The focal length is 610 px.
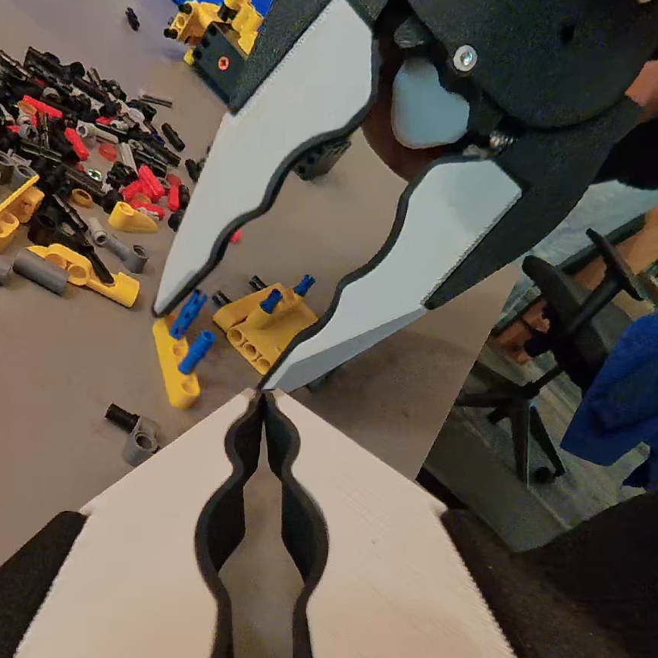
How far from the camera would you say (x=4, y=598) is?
70 mm

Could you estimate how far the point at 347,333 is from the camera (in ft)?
0.647

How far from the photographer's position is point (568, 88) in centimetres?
18.3

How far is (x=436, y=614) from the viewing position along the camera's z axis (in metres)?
0.074

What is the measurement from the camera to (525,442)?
1980 mm

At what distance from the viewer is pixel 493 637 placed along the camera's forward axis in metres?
0.072

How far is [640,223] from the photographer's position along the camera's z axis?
234.4 cm

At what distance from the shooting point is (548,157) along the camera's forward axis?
0.190m

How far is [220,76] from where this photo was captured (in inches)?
16.75
